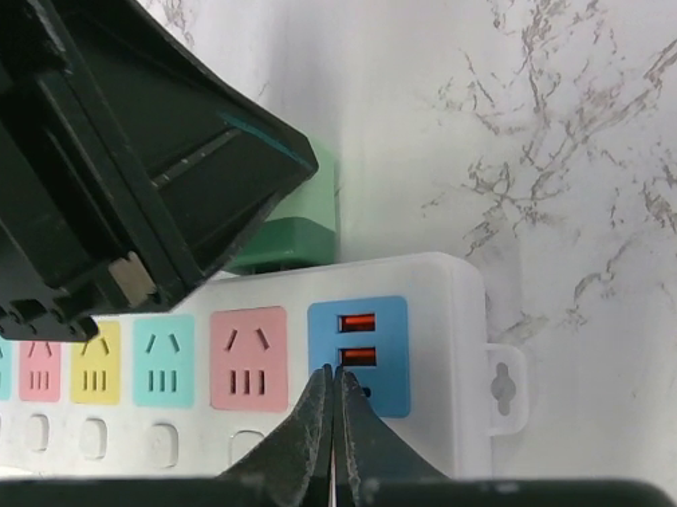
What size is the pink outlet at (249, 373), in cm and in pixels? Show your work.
True size ≈ 3.3 cm
Opposite edges: (249, 310), (249, 411)
Size in pixels = 411 − 310 = 101 px
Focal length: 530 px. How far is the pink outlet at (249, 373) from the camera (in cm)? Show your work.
Depth = focal length × true size / size in pixels = 530 × 3.3 / 101 = 17.3 cm
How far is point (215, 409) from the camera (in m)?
0.18
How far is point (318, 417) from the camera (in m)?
0.11
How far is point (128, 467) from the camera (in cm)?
20.1
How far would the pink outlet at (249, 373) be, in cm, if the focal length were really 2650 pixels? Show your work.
Depth = focal length × true size / size in pixels = 2650 × 3.3 / 101 = 86.6 cm
